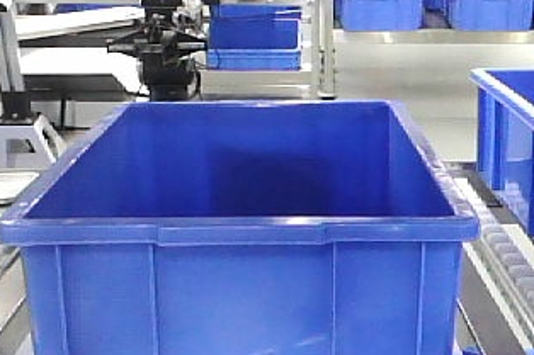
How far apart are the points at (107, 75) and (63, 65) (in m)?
0.11
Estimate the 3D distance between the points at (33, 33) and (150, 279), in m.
1.35
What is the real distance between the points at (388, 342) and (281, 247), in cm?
11.5
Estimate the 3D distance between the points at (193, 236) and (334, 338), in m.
0.14
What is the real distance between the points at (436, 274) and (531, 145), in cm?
41.6
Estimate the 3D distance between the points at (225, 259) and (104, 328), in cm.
10.9
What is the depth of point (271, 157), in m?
1.06
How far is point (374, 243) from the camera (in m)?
0.62
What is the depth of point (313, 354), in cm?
65.5
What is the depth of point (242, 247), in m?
0.62
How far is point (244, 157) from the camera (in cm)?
106.3
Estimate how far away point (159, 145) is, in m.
1.05
